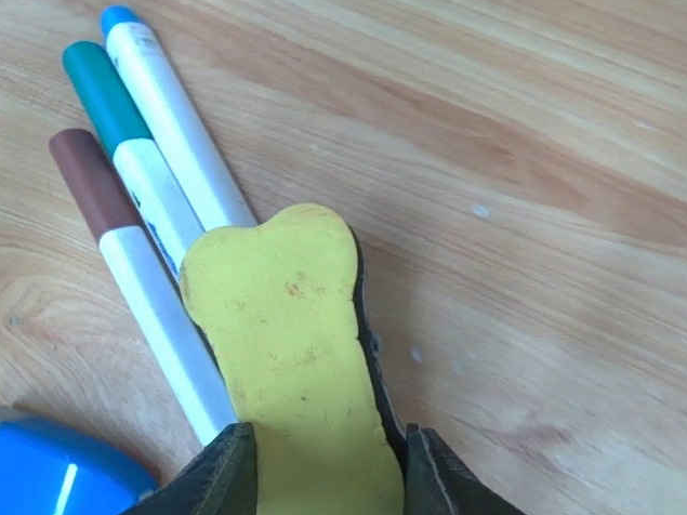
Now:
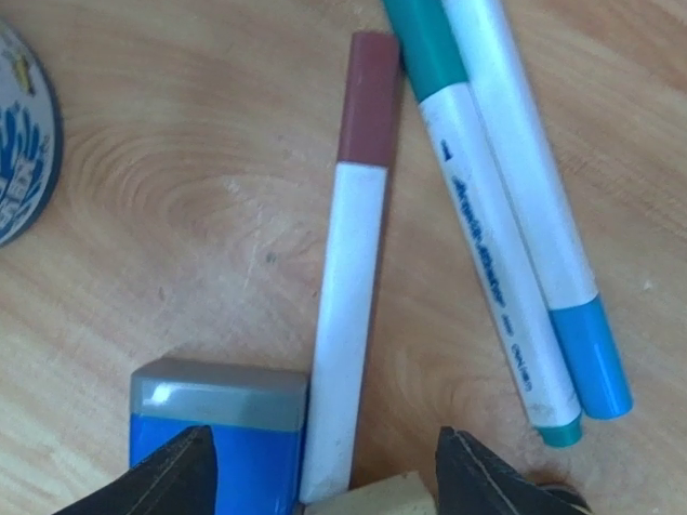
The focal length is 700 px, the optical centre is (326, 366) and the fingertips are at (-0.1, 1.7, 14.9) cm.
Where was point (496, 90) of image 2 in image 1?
[178, 140]
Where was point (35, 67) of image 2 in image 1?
out of view
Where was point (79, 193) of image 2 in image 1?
out of view
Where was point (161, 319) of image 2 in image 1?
out of view
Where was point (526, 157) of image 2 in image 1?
[216, 195]
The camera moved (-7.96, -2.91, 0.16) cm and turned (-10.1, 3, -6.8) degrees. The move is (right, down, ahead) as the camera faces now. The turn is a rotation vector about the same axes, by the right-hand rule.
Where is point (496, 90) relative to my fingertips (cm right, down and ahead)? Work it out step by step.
Same point in image 1: (178, 140)
Lens distortion: small
Corrected for the turn = (178, 140) rotated by (10.1, -3, 6.8) degrees = (164, -30)
Parallax in x = 164 - 496 = -332 px
Pixels from centre = 164 - 326 = -162 px
Depth = (focal length × move right - pixels from centre × move ahead) / parallax = (700 × (-7.96) - (-162) × 0.16) / (-332) = (-5572 - (-25.92)) / (-332) = -5546.08 / (-332) = 16.7 cm
Right of the camera = (x - centre x) × depth / focal length = (496 - 326) × 16.7 / 700 = 4.1 cm
Down from the camera = (y - centre y) × depth / focal length = (90 - 366) × 16.7 / 700 = -6.6 cm
From the fingertips = (right, down, depth) - fingertips = (4.1, -6.6, 16.7) - (-0.1, 1.7, 14.9) = (4.2, -8.3, 1.8) cm
Between the fingers? no
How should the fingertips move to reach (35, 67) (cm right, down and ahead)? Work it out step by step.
Same point in image 1: out of view, so can't triangulate
Depth by eye ≈ 17.1 cm
Right of the camera = (x - centre x) × depth / focal length = (35 - 326) × 17.1 / 700 = -7.1 cm
Down from the camera = (y - centre y) × depth / focal length = (67 - 366) × 17.1 / 700 = -7.3 cm
From the fingertips = (right, down, depth) - fingertips = (-7.1, -7.3, 17.1) - (-0.1, 1.7, 14.9) = (-7.0, -9.0, 2.2) cm
Between the fingers? no
